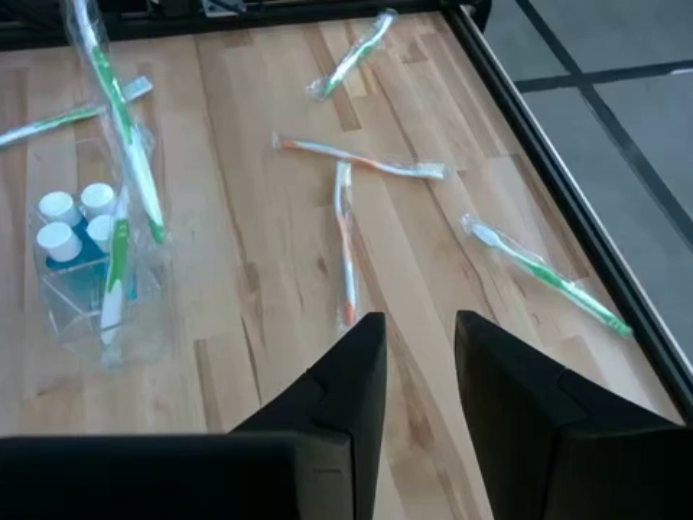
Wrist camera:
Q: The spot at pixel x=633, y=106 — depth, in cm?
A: Depth: 184.7cm.
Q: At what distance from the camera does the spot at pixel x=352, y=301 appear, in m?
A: 0.445m, roughly.
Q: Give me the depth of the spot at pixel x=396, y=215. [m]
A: Around 0.496m.
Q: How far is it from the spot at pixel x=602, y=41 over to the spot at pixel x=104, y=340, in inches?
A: ~93.6in
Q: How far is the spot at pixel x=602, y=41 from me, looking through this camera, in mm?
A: It's roughly 2037mm from the lens.
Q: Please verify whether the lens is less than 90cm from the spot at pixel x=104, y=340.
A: Yes.
